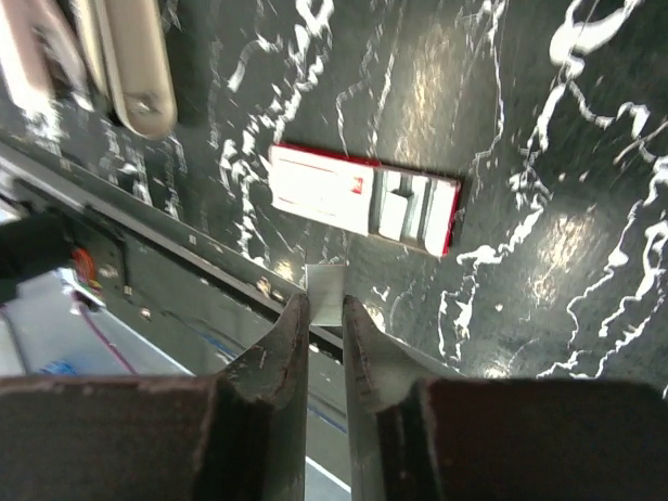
[request] I'd like the distance from the camera to the surface at (219,183). I need it in inches. Answer in a sentence.
[reply] Looking through the camera, the surface at (219,183) is about 12.0 inches away.
[request] The surface at (236,377) — depth (inches)? Answer in a sentence.
[reply] The surface at (236,377) appears at a camera distance of 3.1 inches.
[request] Do you think the surface at (552,112) or the surface at (112,75) is closer to the camera? Answer in a sentence.
[reply] In the depth comparison of the surface at (552,112) and the surface at (112,75), the closer one is the surface at (552,112).
[request] Let me know whether the surface at (133,359) is farther from the camera than 50 inches.
[reply] no
[request] Distance, the surface at (4,323) to the surface at (219,183) (inches)? Reply in plain English.
[reply] Straight-line distance, the surface at (4,323) to the surface at (219,183): 25.6 inches.
[request] How distant is the surface at (112,75) from the surface at (236,377) (inches)? Answer in a sentence.
[reply] Measured point to point, the surface at (236,377) and the surface at (112,75) are 10.2 inches apart.
[request] How far is the surface at (552,112) away from the surface at (133,359) (inches)? Answer in a sentence.
[reply] The real-world distance between the surface at (552,112) and the surface at (133,359) is approximately 19.1 inches.
[request] I want to know how far the surface at (531,300) is from the camera. I need it in inches. Answer in a sentence.
[reply] From where the picture was taken, the surface at (531,300) is about 8.4 inches away.
